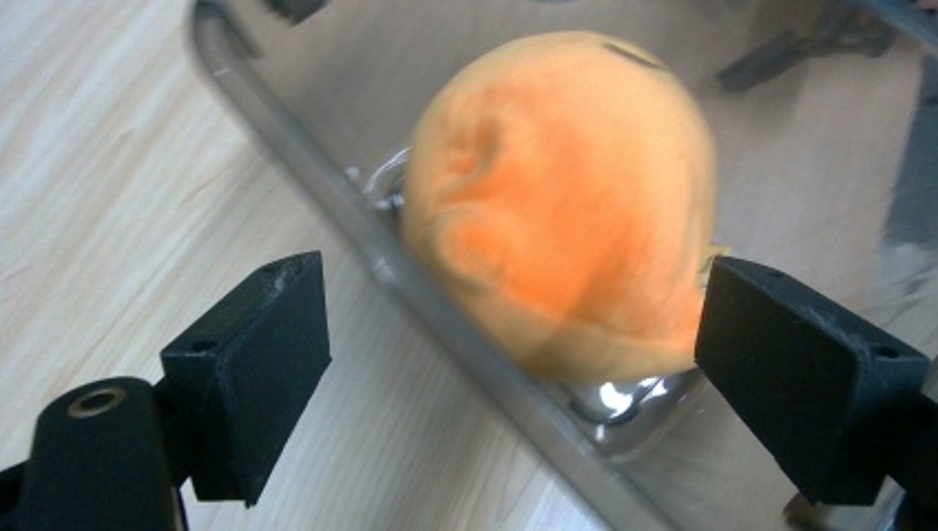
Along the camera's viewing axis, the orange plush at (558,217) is 0.138 m out.
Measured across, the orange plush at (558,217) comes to 0.100 m.
